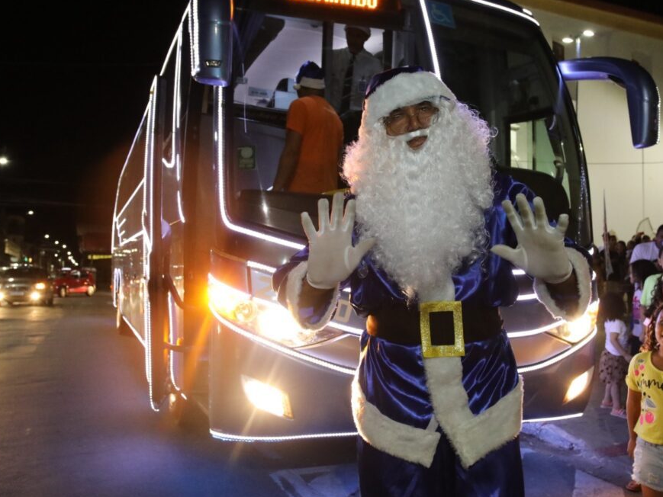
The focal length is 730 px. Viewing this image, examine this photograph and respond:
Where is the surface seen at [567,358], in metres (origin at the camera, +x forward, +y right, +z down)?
(4.63, 1.51, 0.71)

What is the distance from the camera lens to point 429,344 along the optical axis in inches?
92.9

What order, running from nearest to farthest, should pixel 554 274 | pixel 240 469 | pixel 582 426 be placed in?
pixel 554 274, pixel 240 469, pixel 582 426

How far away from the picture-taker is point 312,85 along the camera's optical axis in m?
4.94

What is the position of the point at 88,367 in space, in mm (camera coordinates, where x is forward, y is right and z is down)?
(10504, -3469, 1707)

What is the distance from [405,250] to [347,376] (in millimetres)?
1980

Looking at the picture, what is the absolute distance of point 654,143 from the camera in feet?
17.3

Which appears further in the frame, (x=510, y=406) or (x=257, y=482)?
(x=257, y=482)

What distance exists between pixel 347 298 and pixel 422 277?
1891 millimetres

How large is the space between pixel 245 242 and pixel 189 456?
2079 mm

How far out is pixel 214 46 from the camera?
3.90 meters

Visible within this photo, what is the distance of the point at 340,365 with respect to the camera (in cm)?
426

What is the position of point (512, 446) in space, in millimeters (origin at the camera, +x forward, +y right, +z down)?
(2334, 583, 638)

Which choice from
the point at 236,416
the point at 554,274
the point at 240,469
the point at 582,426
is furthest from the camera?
the point at 582,426

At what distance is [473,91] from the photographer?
5324 mm

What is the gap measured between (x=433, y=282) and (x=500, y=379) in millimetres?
387

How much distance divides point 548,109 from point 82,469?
171 inches

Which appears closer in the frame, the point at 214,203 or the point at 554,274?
the point at 554,274

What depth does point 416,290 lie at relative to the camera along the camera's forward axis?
2.43 meters

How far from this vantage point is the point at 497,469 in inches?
89.7

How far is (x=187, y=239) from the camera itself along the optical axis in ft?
16.3

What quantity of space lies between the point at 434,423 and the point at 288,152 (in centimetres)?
275

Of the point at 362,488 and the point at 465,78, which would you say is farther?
the point at 465,78
